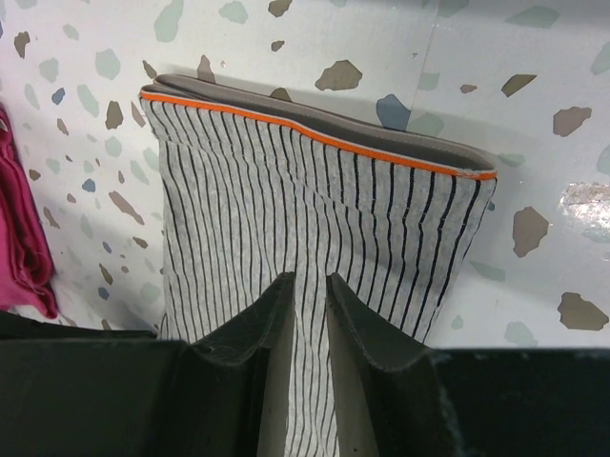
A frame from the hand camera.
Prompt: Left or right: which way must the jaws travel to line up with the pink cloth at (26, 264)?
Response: left

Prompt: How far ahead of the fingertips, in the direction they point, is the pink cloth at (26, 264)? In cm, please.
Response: 10.1

